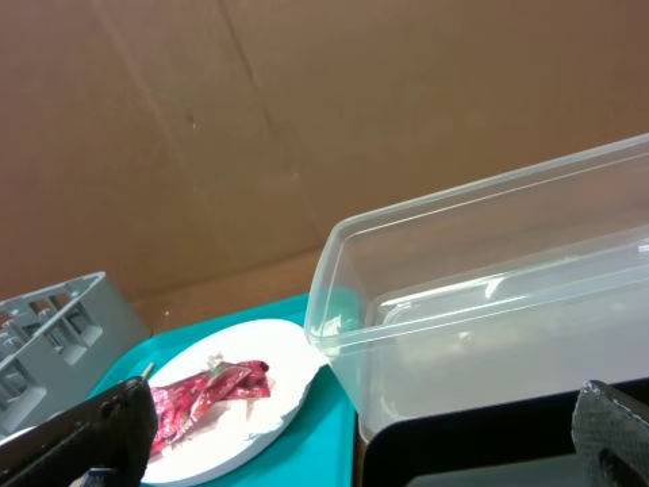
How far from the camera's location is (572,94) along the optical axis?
0.521 m

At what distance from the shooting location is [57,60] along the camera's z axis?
586 mm

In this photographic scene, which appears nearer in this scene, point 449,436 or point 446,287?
point 449,436

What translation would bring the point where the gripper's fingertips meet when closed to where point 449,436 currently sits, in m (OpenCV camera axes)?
(0.069, 0.084, 0.168)

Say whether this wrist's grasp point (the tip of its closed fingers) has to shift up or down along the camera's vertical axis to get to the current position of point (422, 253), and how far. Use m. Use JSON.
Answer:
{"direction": "up", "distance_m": 0.024}

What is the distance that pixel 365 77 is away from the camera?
54.7 centimetres

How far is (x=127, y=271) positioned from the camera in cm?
72.4

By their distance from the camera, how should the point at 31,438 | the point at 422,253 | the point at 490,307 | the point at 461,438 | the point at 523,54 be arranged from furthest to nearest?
1. the point at 523,54
2. the point at 422,253
3. the point at 461,438
4. the point at 490,307
5. the point at 31,438

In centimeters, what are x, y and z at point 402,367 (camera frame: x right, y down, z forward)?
(4.9, 7.7, 26.8)

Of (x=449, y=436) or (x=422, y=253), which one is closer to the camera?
(x=449, y=436)

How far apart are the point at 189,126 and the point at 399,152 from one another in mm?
284

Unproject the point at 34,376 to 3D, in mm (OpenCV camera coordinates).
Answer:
(-278, 128, 445)

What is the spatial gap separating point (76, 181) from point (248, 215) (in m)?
0.251

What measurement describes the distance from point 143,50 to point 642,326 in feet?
1.969

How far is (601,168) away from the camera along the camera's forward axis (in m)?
0.366

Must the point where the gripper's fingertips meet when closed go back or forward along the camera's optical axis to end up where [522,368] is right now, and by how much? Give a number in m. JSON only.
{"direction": "forward", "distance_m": 0.160}

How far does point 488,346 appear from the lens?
25.0cm

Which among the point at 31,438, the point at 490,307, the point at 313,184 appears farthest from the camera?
the point at 313,184

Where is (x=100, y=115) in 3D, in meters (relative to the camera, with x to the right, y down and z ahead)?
(-0.298, -0.172, 0.612)

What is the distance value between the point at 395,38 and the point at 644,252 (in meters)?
0.360

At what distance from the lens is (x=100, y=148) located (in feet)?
2.078

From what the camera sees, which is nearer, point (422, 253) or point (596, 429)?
point (596, 429)

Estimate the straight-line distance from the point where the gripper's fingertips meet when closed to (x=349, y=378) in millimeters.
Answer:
199

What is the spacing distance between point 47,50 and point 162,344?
398 millimetres

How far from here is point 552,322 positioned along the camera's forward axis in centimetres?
23.7

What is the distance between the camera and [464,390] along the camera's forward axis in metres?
0.269

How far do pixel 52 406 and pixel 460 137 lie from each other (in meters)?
0.548
